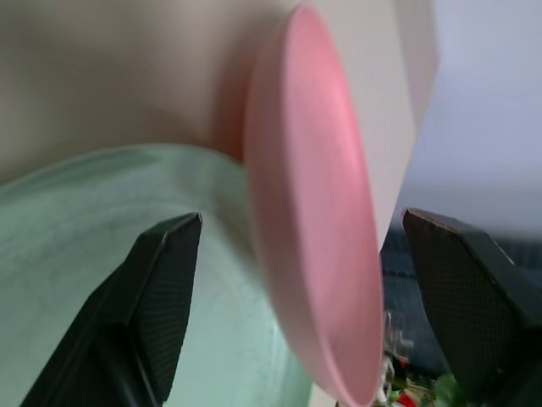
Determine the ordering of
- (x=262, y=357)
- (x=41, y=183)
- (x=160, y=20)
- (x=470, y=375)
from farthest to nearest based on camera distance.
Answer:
(x=262, y=357) > (x=160, y=20) > (x=41, y=183) > (x=470, y=375)

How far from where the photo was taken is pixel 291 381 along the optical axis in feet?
0.727

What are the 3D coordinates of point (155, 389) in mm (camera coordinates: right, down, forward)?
(-22, 38, 67)

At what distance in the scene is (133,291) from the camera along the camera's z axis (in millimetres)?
62

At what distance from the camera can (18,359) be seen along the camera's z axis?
0.316 feet

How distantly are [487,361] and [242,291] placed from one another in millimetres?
130

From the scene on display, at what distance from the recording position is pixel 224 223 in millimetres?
166

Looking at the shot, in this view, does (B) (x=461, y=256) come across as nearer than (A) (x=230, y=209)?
Yes

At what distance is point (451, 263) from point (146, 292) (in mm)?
67

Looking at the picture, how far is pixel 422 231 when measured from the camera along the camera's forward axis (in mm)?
91

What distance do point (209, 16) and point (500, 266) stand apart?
157 millimetres

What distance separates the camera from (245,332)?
0.606 ft

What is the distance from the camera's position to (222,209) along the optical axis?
16.2cm

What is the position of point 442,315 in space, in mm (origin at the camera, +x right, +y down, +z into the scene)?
(43, 27, 81)

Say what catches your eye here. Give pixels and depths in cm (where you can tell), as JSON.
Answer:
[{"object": "green plate", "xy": [75, 220], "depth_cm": 10.7}, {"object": "pink plate", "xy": [318, 204]}]

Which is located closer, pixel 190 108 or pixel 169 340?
pixel 169 340

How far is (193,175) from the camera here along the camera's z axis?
142 mm

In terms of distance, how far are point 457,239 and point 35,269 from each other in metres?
0.116
